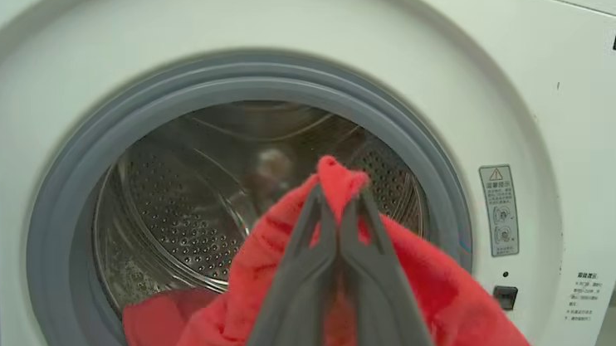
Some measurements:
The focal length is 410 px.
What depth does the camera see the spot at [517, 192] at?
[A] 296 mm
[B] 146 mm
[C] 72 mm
[A] 296 mm
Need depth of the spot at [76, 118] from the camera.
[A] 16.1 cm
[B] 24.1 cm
[B] 24.1 cm
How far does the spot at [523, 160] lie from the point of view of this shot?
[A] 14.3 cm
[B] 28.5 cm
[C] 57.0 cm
[B] 28.5 cm
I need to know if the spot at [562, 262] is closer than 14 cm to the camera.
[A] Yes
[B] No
[B] No
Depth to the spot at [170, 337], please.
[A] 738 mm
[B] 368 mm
[B] 368 mm
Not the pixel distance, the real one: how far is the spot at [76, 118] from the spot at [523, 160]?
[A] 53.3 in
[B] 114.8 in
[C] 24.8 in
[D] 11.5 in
[D] 11.5 in
